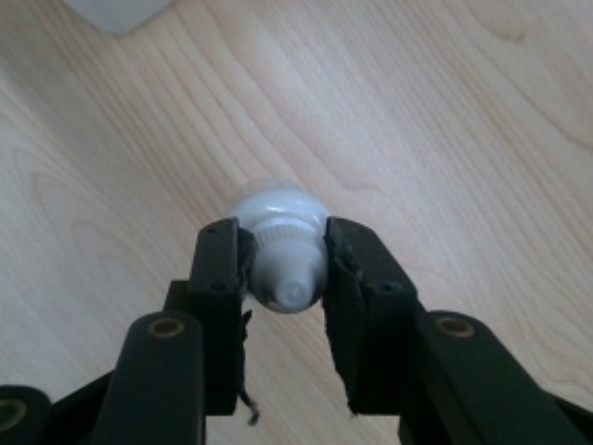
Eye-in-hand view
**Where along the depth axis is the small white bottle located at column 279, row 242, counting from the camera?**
10.4 centimeters

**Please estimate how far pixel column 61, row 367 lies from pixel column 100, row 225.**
7.7 centimeters

